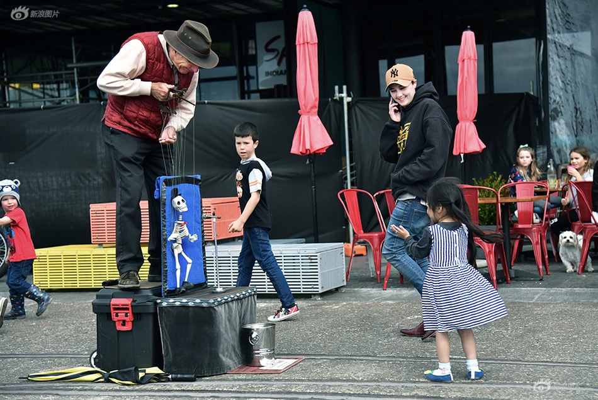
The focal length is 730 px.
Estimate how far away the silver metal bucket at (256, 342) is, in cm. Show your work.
Endpoints: (258, 323), (258, 366)
Actual size ≈ 26.7 cm
Size in the image = 366 - 323 = 43 px
Distance from the camera = focal length × actual size / size in the image = 730 × 26.7 / 43 = 453.3 cm
